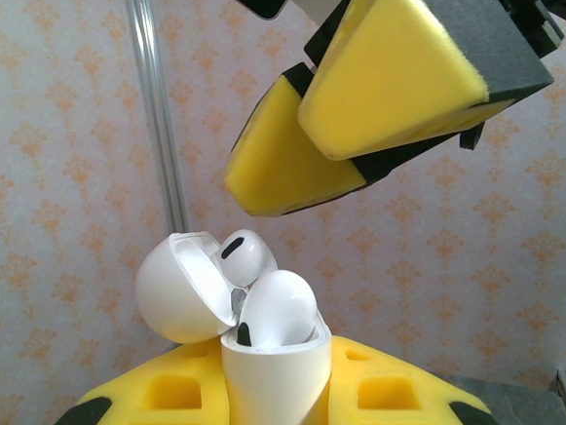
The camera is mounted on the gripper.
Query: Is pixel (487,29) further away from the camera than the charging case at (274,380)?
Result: yes
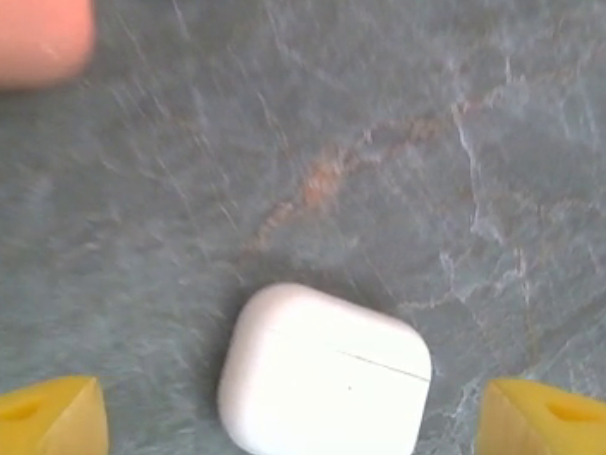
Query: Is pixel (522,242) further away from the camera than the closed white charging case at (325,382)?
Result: yes
